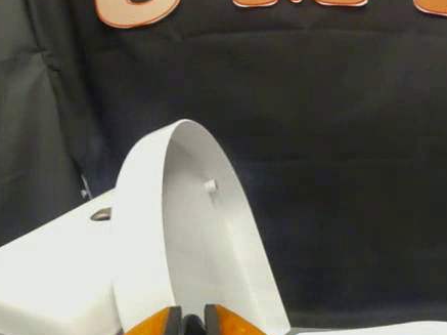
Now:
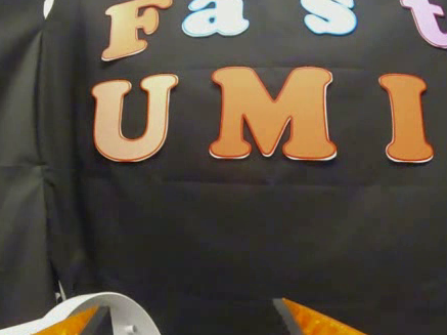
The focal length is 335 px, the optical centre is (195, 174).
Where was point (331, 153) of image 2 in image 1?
out of view
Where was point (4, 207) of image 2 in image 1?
[8, 107]
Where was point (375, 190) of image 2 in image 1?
[411, 37]
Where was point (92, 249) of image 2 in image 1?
[110, 130]
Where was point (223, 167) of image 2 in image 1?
[250, 17]
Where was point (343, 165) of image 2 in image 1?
[374, 13]
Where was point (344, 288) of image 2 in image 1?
[394, 144]
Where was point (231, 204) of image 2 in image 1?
[266, 58]
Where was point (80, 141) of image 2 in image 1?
[80, 21]
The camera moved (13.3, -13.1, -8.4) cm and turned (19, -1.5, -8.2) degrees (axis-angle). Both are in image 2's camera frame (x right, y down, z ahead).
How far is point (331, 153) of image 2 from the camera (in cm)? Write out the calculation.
Match in image 1: out of view, so can't triangulate
Estimated depth ≈ 89.7 cm
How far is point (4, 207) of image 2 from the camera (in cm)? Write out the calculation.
Match in image 1: (8, 107)
Lens distortion: too large to triangulate
Estimated depth ≈ 97.9 cm
